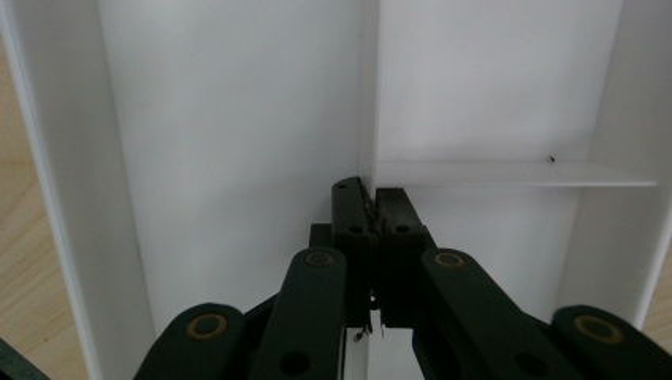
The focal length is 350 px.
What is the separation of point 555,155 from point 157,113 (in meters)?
0.126

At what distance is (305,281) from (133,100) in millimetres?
79

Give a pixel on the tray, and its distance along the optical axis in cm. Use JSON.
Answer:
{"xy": [240, 119], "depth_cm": 10.5}

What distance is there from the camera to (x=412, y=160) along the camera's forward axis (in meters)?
0.110

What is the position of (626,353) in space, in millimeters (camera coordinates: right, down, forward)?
(44, 25, 52)

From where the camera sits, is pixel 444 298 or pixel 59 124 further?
pixel 59 124

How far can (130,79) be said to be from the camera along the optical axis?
0.100 metres

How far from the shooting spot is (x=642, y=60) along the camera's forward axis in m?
0.094

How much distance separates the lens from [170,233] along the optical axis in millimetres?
115

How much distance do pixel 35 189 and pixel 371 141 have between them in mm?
108

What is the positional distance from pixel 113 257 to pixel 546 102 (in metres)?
0.141

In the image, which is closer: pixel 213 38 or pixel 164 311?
pixel 213 38

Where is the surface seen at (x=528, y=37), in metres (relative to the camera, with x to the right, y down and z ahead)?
(0.057, -0.045, 0.100)

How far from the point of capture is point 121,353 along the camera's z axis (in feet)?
0.357

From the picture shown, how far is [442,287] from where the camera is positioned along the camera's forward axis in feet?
0.210

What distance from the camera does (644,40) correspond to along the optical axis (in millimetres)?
94

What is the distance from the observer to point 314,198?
0.371 feet

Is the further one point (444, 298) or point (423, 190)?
point (423, 190)

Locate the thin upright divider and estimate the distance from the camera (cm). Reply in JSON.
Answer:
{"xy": [368, 81], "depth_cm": 9.9}
